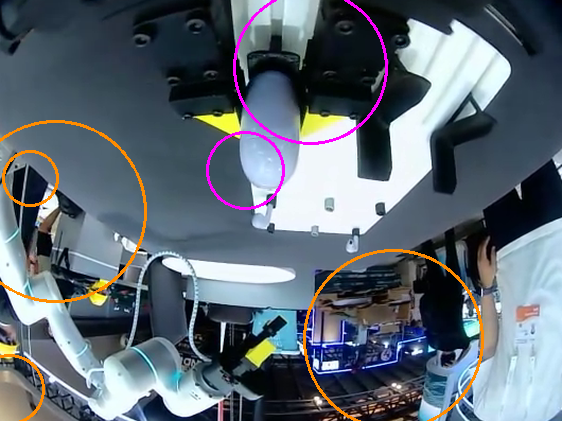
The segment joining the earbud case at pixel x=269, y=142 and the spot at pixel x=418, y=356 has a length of 745 cm.
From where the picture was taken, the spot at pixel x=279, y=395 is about 456 cm away.
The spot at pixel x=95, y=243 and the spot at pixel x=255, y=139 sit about 216 cm from each other.
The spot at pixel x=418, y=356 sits 459 cm from the camera.
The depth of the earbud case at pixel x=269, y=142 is 8 cm.
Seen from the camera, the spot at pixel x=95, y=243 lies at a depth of 146 cm.
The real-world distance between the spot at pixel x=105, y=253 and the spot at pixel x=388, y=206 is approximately 223 cm.
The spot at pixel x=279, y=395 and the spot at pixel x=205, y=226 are 653 cm apart.
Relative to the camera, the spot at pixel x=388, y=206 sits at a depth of 23 cm.
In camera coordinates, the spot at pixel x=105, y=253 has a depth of 157 cm.
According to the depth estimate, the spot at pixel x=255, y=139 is 8 cm from the camera.
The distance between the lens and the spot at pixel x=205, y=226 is 35 cm.
